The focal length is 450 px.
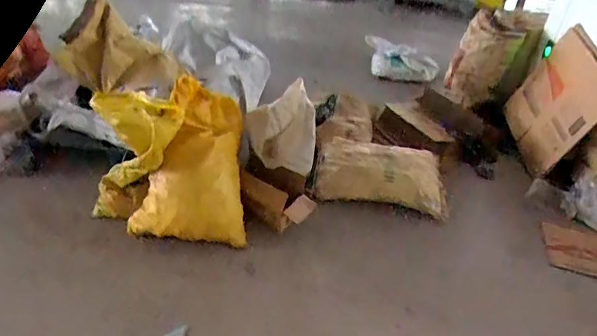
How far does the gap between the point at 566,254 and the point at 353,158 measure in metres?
1.114

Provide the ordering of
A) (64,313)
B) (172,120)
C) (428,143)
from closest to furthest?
(172,120) → (64,313) → (428,143)

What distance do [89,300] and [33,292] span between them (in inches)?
8.90

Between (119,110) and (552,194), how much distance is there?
7.013 ft

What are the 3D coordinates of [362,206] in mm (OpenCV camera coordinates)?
(310, 186, 2178)

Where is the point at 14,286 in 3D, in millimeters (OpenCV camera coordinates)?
(-1187, 492, 1889)

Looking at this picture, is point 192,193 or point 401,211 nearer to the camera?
point 192,193

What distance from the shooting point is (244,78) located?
2110mm

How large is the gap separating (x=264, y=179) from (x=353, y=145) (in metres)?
0.488

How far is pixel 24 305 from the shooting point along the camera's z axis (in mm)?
1897

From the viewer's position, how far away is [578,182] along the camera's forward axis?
2.448 metres

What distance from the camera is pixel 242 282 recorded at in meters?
1.861

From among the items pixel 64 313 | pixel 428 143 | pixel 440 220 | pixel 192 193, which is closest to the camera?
pixel 192 193

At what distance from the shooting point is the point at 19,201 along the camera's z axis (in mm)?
1937

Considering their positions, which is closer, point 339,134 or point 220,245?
point 220,245

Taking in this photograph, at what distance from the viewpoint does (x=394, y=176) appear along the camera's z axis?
7.171ft

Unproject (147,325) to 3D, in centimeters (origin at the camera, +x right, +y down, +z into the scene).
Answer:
(-66.2, 69.1, 198.6)

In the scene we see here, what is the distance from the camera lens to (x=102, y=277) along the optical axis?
6.407 feet

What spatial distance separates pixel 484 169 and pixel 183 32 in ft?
5.807

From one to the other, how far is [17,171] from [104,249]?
51.3 centimetres

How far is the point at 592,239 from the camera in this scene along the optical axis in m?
2.198

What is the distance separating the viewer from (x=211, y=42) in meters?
2.382

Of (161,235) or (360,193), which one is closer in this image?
(161,235)
